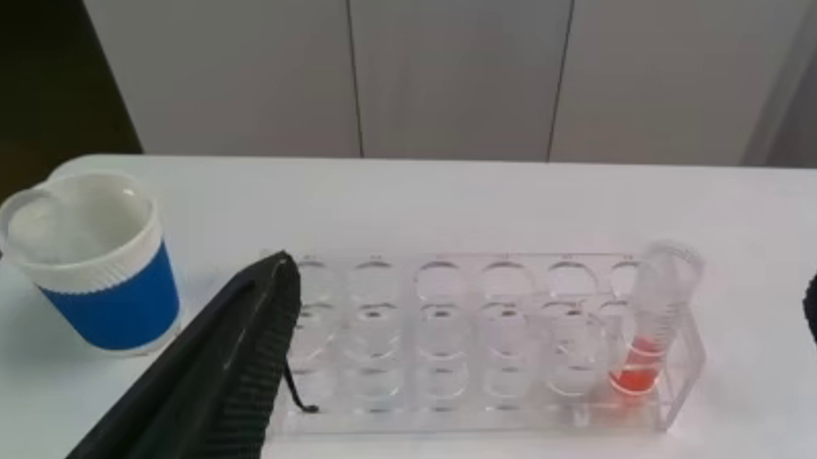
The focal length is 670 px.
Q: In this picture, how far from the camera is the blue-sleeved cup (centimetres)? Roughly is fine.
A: 36 centimetres
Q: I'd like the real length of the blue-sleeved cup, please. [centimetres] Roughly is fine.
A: 10 centimetres
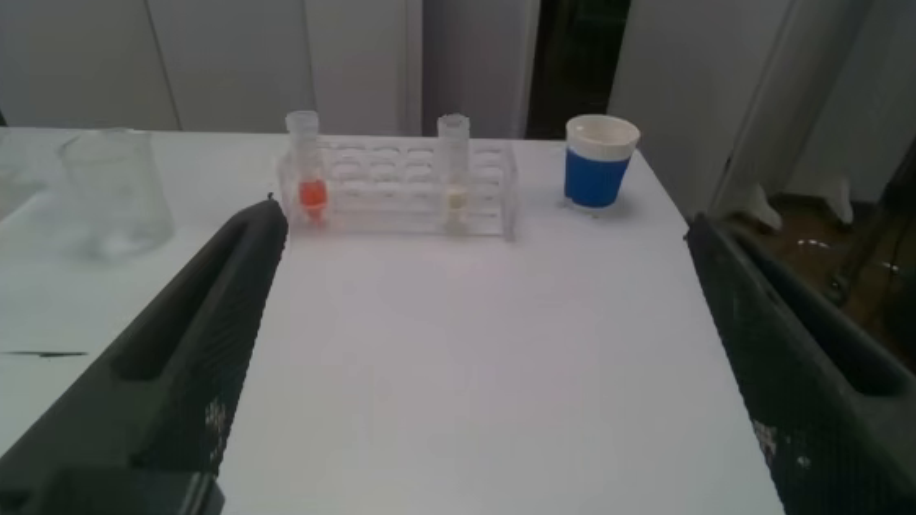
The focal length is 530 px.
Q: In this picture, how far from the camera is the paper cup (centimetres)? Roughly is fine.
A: 58 centimetres
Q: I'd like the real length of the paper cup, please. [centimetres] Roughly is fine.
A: 10 centimetres
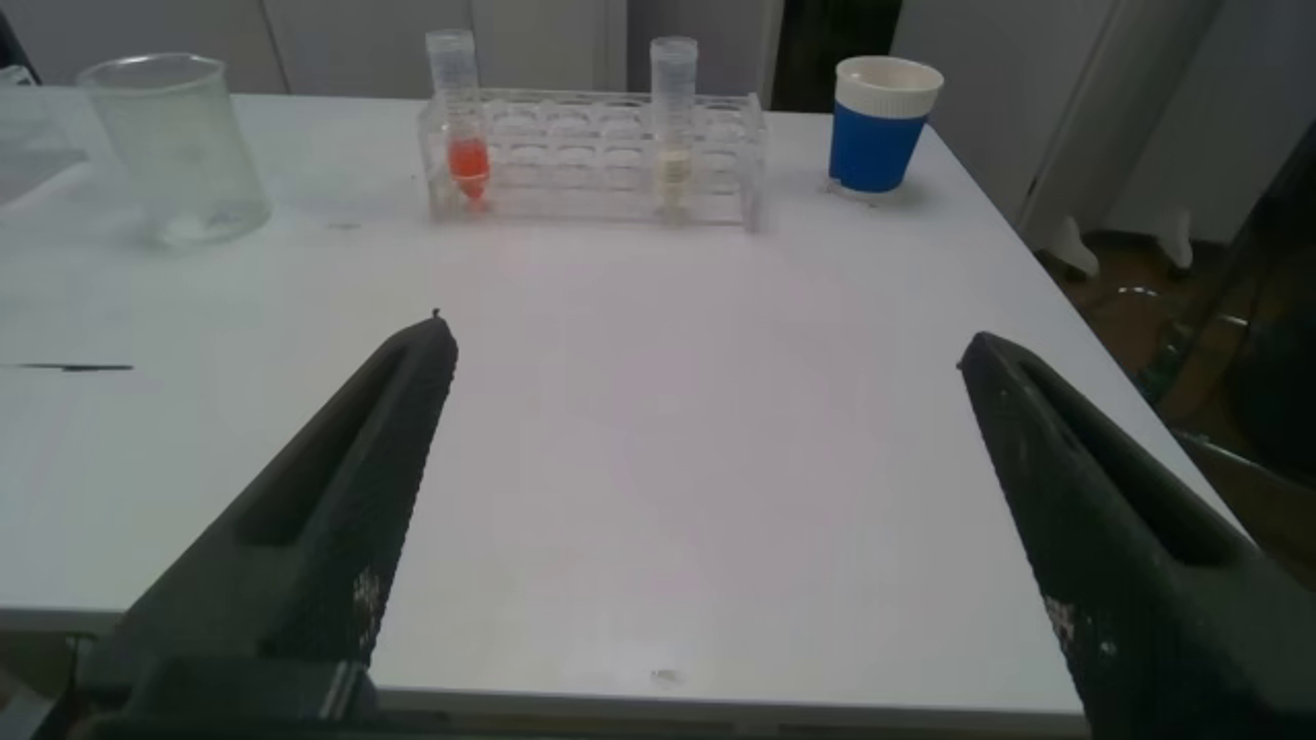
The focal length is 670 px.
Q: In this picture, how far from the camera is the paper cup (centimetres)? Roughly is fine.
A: 51 centimetres
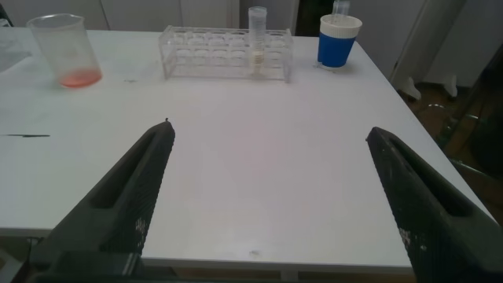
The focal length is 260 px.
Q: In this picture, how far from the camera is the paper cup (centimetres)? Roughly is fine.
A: 47 centimetres
